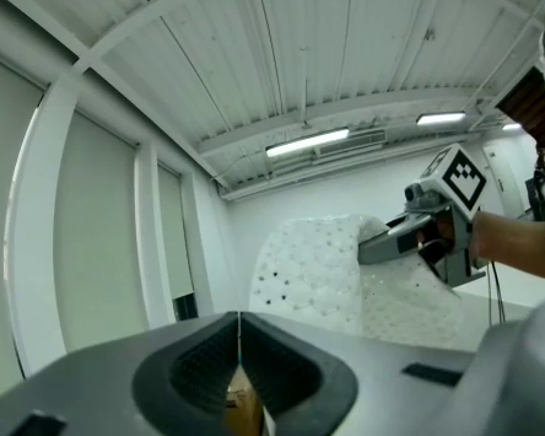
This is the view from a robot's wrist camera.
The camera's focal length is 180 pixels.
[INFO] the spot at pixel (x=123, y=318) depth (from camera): 3 ft
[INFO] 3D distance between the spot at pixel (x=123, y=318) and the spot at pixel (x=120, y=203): 3 ft
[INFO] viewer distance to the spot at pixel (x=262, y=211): 12 ft
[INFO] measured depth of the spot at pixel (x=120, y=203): 4 ft
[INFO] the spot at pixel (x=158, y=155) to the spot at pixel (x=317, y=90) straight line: 7 ft
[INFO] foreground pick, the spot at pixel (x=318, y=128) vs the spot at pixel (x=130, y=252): the spot at pixel (x=130, y=252)
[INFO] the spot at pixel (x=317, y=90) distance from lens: 6 ft
